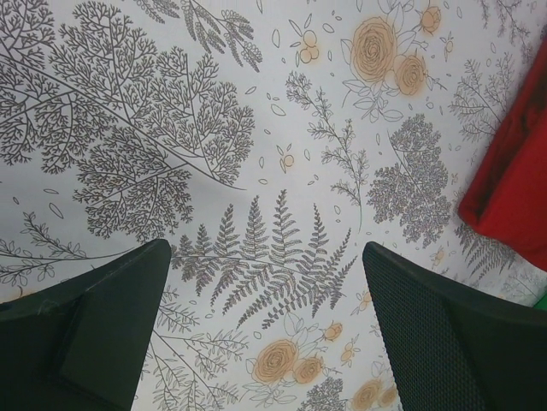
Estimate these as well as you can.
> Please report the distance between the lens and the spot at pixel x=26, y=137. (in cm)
Looks like 14.5 centimetres.
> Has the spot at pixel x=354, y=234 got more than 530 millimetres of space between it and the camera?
No.
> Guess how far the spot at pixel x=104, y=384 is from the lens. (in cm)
9.3 centimetres or so.
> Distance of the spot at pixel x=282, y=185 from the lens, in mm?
The spot at pixel x=282, y=185 sits about 216 millimetres away.
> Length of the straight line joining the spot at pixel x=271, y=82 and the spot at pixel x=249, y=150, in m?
0.040 metres
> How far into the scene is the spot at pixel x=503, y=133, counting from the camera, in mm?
Maybe 308 millimetres.
